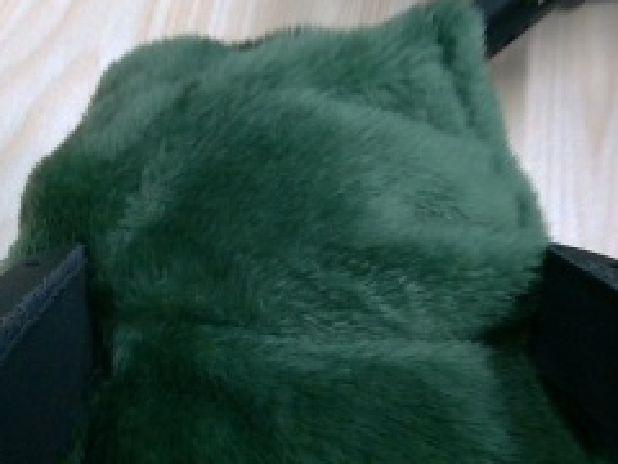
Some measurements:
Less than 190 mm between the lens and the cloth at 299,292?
yes
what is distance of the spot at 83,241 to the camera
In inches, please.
3.7 in
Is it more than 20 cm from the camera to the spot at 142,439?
no
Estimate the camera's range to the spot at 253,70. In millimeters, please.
102 mm
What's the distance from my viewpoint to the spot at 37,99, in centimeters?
17.0 cm
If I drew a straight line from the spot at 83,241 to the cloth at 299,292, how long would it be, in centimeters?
3.8 cm
